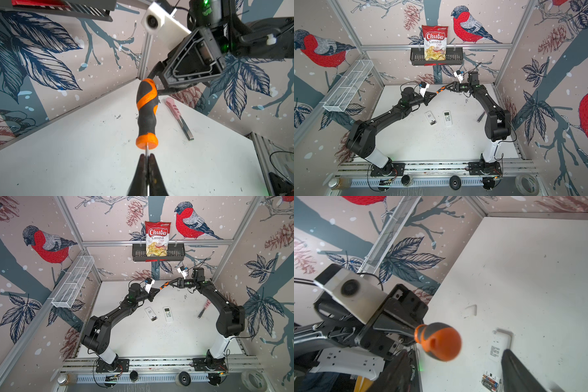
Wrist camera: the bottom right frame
Input: what sideways move puts the gripper in line with the orange-and-black screwdriver at x=441, y=343?
Output: left 9 mm
Input: what sideways move puts the gripper in line with the white remote control at x=496, y=348?
Output: right 105 mm
Input: what sideways move puts the gripper in line with the batteries at x=491, y=383?
Output: right 86 mm
